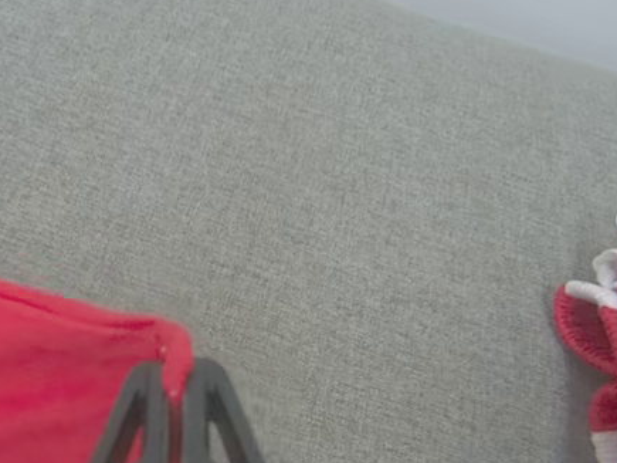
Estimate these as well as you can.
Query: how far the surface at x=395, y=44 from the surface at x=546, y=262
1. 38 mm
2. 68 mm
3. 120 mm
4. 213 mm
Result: 3
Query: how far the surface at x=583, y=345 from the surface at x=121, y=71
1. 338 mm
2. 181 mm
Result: 2
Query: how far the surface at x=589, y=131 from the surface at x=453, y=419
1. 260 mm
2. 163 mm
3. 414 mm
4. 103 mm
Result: 2
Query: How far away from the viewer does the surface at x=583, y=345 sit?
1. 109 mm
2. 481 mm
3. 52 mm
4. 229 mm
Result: 4
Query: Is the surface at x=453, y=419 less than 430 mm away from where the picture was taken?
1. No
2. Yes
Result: 2
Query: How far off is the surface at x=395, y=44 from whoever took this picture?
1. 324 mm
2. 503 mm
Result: 1
